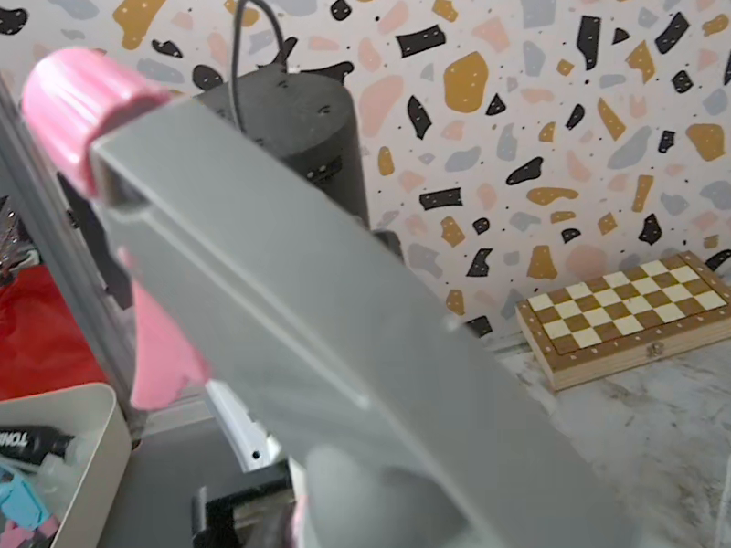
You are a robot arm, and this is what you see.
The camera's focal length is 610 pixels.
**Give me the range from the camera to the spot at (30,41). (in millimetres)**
605

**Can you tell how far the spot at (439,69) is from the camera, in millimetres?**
665

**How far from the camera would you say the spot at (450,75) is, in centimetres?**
66.9

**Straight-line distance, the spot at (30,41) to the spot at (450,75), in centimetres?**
43.3

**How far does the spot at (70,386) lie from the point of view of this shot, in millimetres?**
806

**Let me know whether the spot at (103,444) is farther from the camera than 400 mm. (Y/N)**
Y

